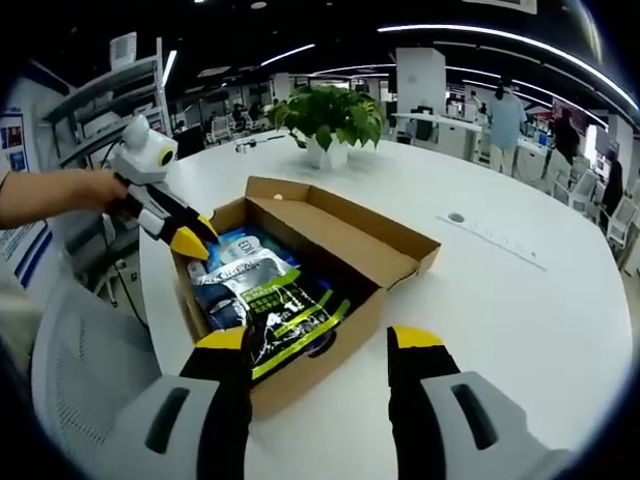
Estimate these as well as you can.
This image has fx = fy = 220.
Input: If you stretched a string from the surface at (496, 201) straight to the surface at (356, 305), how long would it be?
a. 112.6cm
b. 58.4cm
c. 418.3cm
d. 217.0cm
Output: b.
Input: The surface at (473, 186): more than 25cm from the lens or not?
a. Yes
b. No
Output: a.
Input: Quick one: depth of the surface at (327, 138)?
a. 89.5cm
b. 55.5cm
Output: b.
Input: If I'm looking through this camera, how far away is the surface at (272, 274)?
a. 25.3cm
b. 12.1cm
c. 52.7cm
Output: a.
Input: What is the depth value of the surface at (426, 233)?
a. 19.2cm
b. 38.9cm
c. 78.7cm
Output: b.
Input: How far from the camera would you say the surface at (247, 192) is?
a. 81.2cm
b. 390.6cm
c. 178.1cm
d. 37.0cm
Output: d.
